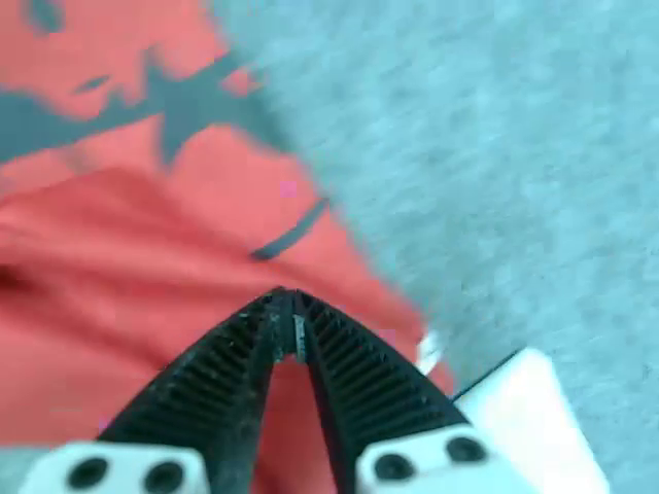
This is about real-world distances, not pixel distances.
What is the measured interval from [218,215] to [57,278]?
5.0cm

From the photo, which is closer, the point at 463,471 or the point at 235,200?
the point at 463,471

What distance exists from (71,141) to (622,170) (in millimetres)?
212

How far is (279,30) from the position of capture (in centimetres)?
14.3

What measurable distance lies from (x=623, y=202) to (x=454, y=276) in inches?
3.43

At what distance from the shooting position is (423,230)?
0.179 metres

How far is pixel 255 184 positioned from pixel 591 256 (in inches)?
6.11

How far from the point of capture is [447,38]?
0.160 m

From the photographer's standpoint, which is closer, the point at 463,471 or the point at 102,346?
the point at 463,471

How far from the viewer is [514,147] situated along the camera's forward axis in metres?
0.181

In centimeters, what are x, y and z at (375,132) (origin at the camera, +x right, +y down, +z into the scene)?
(1.8, -3.8, 16.2)

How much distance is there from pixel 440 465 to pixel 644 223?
19.5 centimetres

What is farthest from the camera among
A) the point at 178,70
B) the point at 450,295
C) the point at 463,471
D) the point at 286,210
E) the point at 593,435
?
the point at 593,435

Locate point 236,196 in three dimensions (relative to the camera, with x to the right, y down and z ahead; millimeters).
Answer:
(-28, -15, 153)

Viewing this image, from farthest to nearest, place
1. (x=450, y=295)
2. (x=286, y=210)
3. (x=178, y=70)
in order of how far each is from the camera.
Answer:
(x=450, y=295)
(x=286, y=210)
(x=178, y=70)

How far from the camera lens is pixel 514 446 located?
0.211m

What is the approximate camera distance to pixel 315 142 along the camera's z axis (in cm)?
15.6

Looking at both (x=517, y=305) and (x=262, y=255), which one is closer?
(x=262, y=255)

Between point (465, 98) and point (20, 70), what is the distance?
140 millimetres

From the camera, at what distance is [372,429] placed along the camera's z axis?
8.5cm

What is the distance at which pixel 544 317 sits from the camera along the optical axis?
0.211m

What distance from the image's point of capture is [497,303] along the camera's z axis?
0.201 m

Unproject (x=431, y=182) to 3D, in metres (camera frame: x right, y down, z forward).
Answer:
(0.041, -0.022, 0.174)
